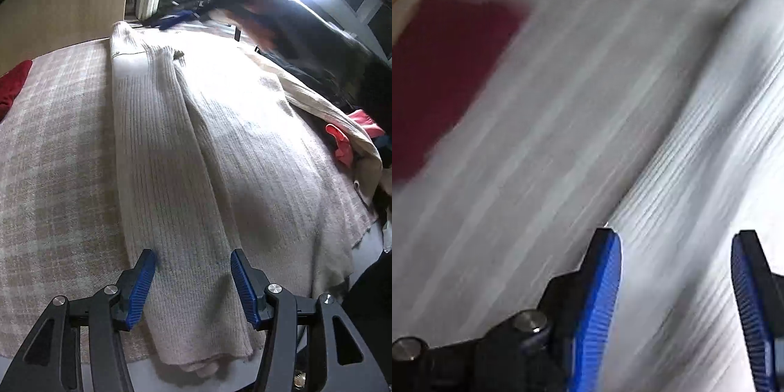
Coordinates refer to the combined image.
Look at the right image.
Distance of the surface at (646,306) from the lens? Reply in plain English. -> It's 17 cm away.
Which is the closer of the two, the surface at (768,314) or the surface at (617,184)? Reply in plain English. -> The nearer one is the surface at (768,314).
The surface at (738,350) closer than 11 cm to the lens? -> No
depth of the surface at (400,376)
Reply in plain English. -> About 8 cm from the camera.
